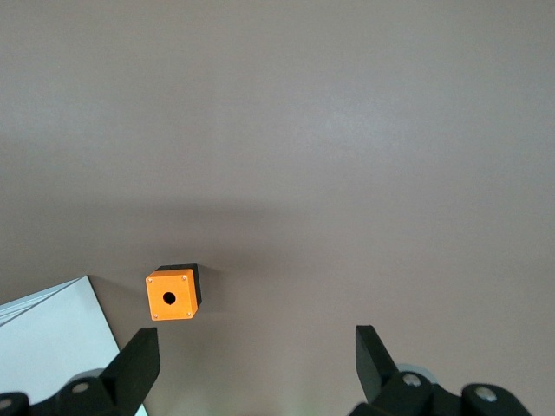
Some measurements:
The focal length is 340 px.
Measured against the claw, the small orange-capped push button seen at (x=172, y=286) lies left.
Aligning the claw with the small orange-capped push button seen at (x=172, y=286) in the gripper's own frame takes 0.16 metres left and 0.11 metres down.
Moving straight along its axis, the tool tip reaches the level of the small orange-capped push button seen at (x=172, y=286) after 0.38 metres.
